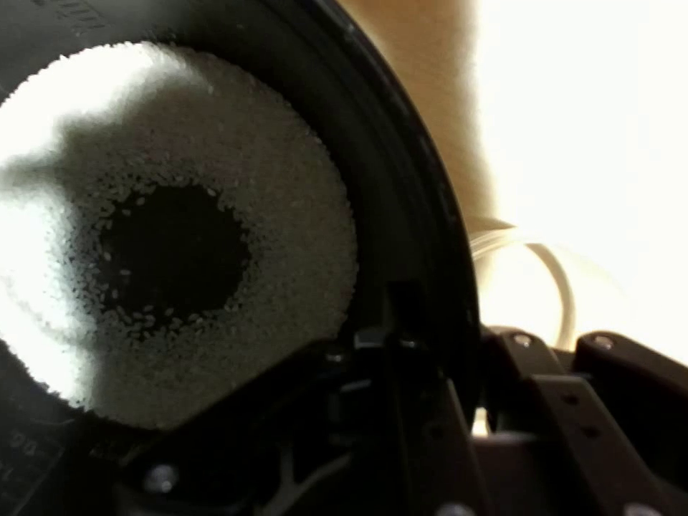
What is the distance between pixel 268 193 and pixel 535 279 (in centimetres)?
21.2

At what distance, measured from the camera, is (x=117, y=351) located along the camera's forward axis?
0.733ft

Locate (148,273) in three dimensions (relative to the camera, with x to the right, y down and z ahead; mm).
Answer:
(-84, 7, 222)

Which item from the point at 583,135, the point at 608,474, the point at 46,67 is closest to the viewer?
the point at 608,474

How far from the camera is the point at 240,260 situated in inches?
8.71

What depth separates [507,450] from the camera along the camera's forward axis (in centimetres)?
9.4

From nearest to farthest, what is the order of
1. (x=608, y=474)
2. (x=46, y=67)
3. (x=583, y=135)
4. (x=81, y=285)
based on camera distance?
(x=608, y=474), (x=46, y=67), (x=81, y=285), (x=583, y=135)

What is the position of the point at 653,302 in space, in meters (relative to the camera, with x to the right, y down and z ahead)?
(0.204, 0.030, 0.358)

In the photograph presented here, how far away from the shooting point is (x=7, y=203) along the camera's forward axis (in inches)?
8.26

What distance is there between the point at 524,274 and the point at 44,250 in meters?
0.277

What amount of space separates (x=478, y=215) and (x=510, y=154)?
41mm

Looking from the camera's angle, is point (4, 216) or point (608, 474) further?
point (4, 216)

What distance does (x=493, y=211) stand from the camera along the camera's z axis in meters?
0.337

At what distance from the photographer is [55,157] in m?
0.207

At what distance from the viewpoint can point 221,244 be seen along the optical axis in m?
0.221

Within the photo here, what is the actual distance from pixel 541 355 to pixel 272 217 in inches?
4.91

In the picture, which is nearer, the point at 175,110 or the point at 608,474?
the point at 608,474

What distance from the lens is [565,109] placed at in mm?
322

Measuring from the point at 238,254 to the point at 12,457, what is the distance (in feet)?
0.384

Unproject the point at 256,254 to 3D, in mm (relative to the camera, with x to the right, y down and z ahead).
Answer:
(-37, -1, 220)

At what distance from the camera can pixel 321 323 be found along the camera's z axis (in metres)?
0.220

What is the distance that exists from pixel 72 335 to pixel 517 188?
0.862ft

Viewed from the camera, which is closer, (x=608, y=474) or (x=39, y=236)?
(x=608, y=474)
